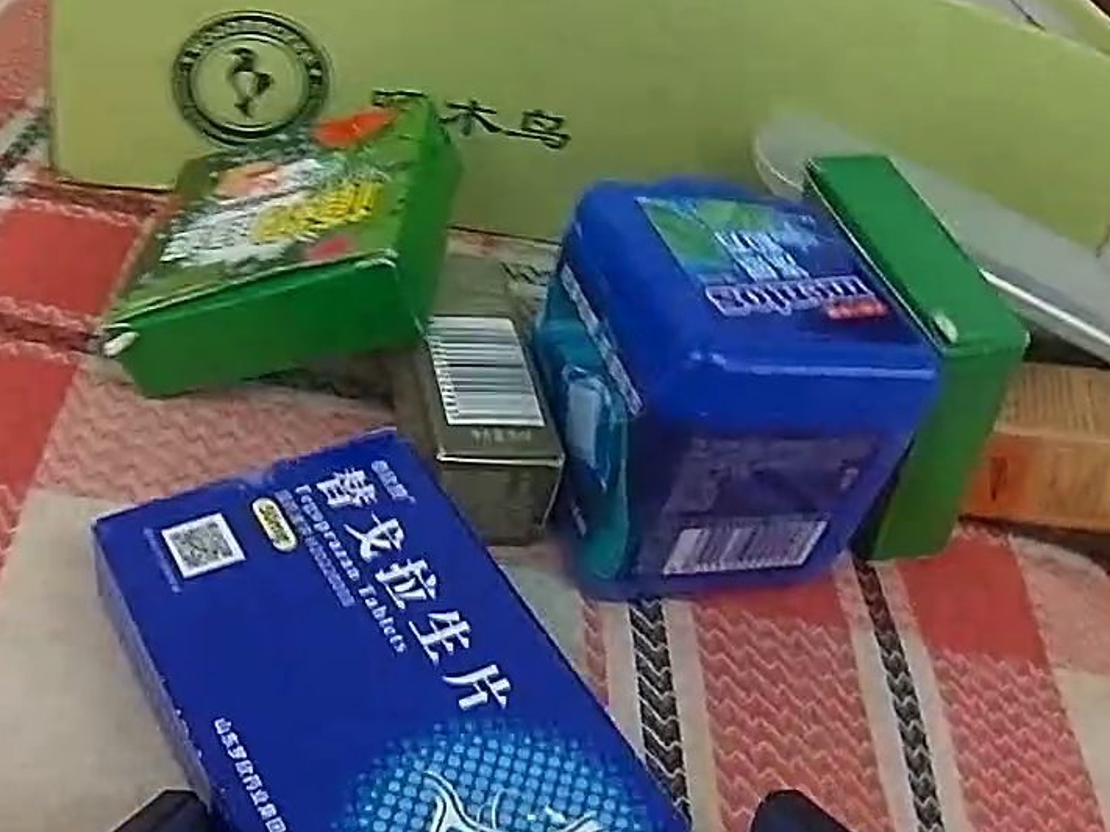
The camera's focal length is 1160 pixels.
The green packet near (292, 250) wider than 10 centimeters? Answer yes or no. No
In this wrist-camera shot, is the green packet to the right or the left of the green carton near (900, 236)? Left
